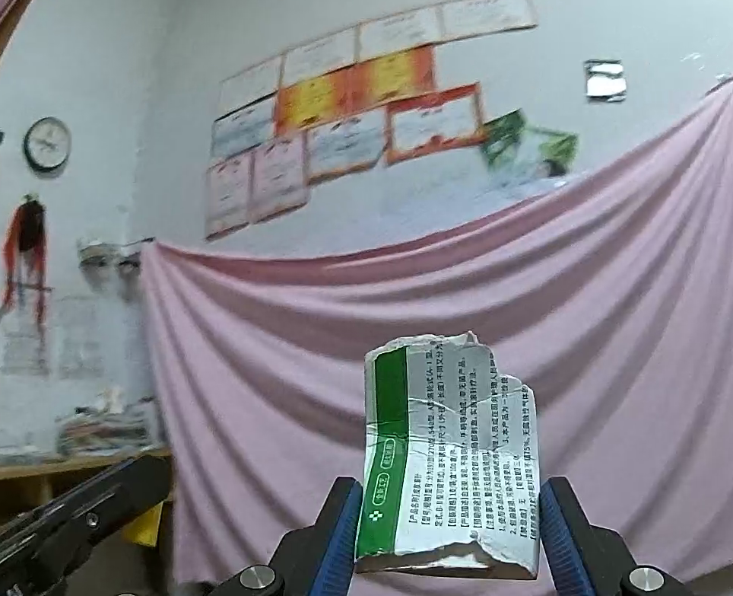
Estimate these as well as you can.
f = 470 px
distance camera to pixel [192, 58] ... 1.75 m
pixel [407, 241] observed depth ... 1.12 m
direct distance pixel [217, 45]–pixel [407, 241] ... 1.34 m
